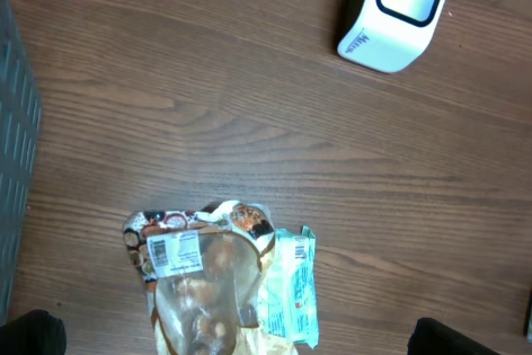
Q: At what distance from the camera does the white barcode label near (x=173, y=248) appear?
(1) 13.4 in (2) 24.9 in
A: 1
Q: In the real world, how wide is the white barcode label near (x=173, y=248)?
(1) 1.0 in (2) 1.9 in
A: 2
